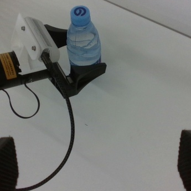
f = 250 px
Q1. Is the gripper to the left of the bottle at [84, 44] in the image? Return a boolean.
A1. False

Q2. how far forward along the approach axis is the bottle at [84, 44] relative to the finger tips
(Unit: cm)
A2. 34.9cm

